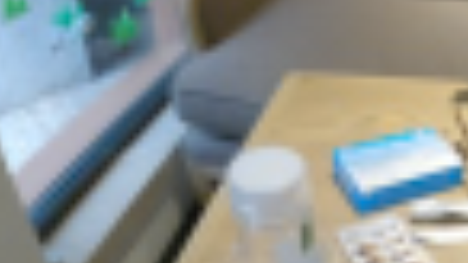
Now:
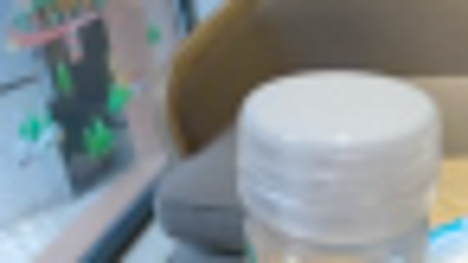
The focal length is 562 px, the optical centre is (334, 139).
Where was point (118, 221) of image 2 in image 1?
[136, 103]
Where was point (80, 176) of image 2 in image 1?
[100, 58]
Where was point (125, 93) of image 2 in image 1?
out of view
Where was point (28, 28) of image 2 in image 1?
out of view
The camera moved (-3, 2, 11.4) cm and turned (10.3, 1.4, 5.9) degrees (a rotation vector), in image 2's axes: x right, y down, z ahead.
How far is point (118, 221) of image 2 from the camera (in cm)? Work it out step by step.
In image 1: (136, 103)
Lens distortion: too large to triangulate
Depth ≈ 127.7 cm
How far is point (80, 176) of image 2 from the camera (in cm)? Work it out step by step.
In image 1: (100, 58)
Lens distortion: too large to triangulate
Depth ≈ 117.3 cm
